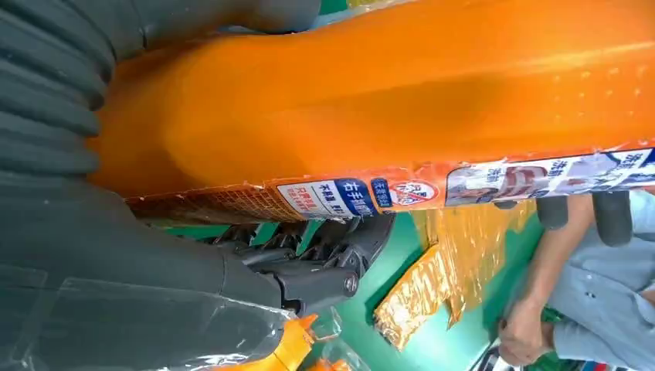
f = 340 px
Please tell me the depth of the surface at [558, 247] as seen from the camera. 64.7 cm
Which one's nearer, the surface at [494, 319] or the surface at [384, 259]? the surface at [384, 259]
Between the surface at [295, 328] and the surface at [579, 225], which is further from where the shot was taken? the surface at [579, 225]
Which sits further from the lens, the surface at [610, 327] or the surface at [313, 356]? the surface at [610, 327]
